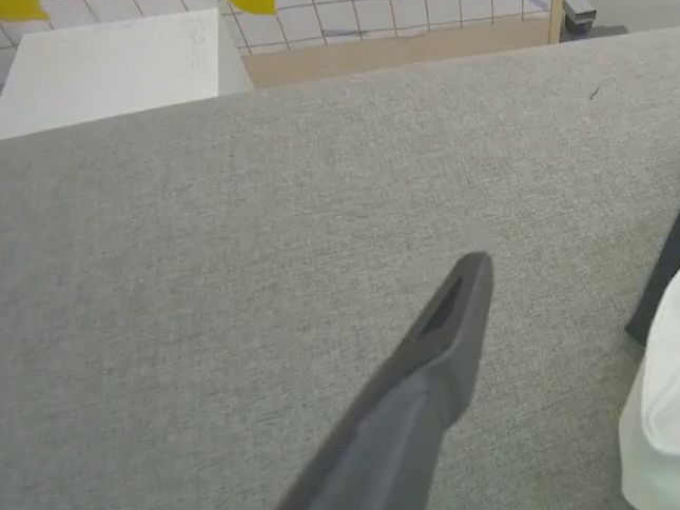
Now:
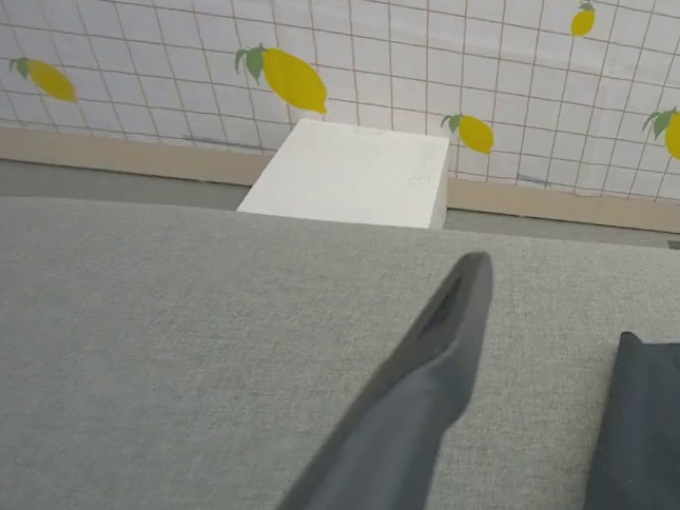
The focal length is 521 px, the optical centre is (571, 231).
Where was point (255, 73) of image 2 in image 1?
out of view
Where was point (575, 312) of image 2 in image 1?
[309, 154]
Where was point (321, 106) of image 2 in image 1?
[39, 12]
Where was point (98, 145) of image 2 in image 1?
out of view
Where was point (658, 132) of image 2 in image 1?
out of view
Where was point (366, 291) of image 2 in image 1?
[22, 205]
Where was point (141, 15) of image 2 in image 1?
out of view
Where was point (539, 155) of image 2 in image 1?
[336, 0]
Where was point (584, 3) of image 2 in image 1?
out of view
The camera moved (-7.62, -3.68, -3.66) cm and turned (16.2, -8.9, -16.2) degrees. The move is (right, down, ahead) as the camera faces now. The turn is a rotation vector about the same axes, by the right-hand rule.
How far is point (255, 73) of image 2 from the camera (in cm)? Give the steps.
Same point in image 1: out of view, so can't triangulate
Depth ~ 68.9 cm
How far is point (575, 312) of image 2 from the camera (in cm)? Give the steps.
Same point in image 1: (309, 154)
Lens distortion: small
Corrected for the turn = (309, 154) rotated by (-16.2, 8.9, 16.2) degrees = (416, 247)
Shift in x = 416 - 575 = -159 px
Pixels from centre = 416 - 571 = -155 px
Depth = (focal length * move right - pixels from centre * move ahead) / shift = (521 * (-7.62) - (-155) * (-3.66)) / (-159) = (-3970.02 - 567.3) / (-159) = -4537.32 / (-159) = 28.5 cm
